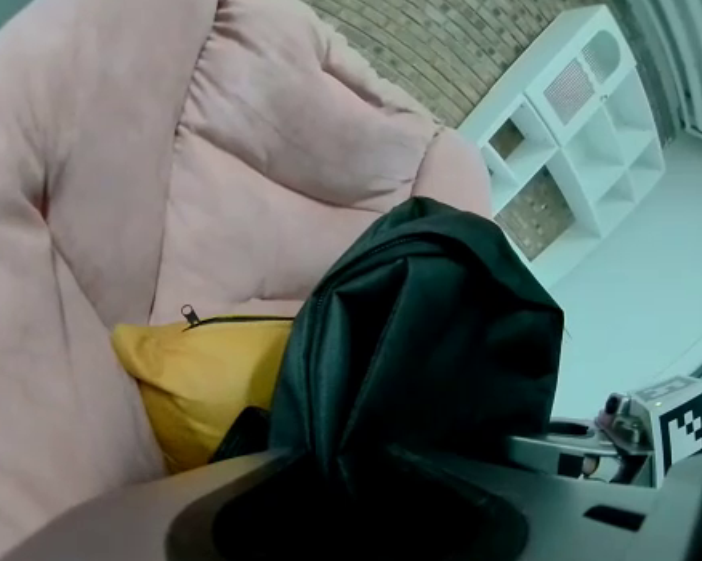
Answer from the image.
The z-distance from the camera to pixel (148, 233) is 0.17m.
The real-world distance between pixel (278, 175) and the yellow cushion at (202, 383) is approximately 0.24m.
The depth of pixel (576, 327) exceeds that of pixel (164, 431) by 1.00m.
Between the yellow cushion at (202, 383) and pixel (303, 249), the one closer to the camera is the yellow cushion at (202, 383).
Of the pair pixel (278, 175) and pixel (508, 186), the one farther out is pixel (508, 186).
Pixel (508, 186) and pixel (576, 327) sit about 0.95m from each other.
